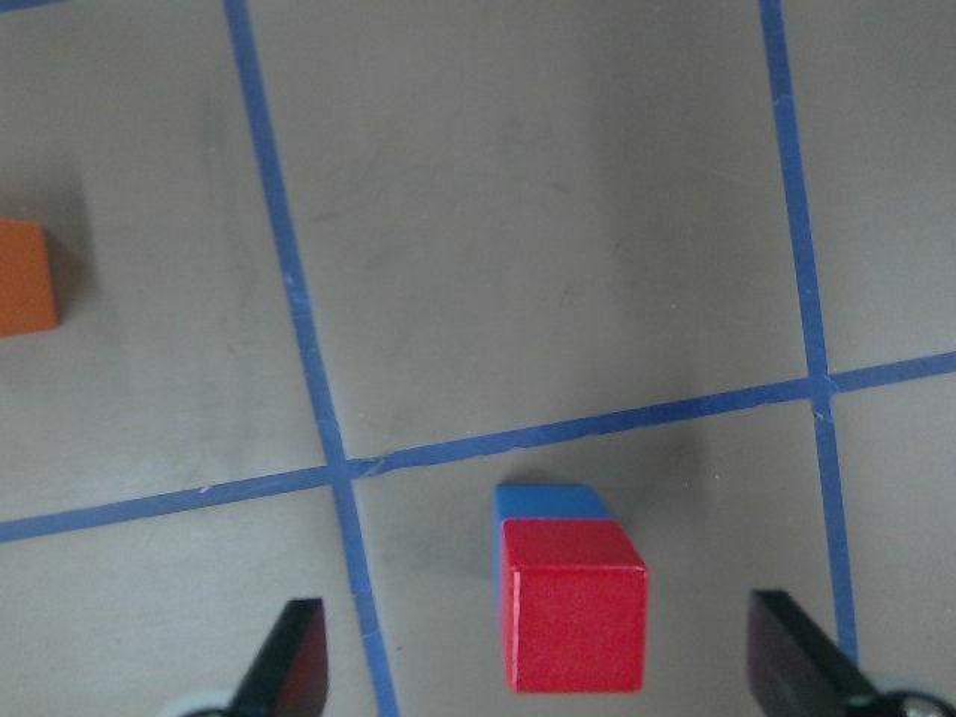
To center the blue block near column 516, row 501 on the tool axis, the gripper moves 4 mm to the right and 24 mm down.
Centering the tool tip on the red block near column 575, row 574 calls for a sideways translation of 21 mm to the right.
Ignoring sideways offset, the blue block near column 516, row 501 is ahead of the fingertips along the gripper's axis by 154 mm.
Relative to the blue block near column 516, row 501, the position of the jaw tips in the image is lower.
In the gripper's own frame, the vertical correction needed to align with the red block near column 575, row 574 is 26 mm down.
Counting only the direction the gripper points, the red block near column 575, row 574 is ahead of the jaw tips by 79 mm.
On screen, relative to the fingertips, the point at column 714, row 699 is lower.
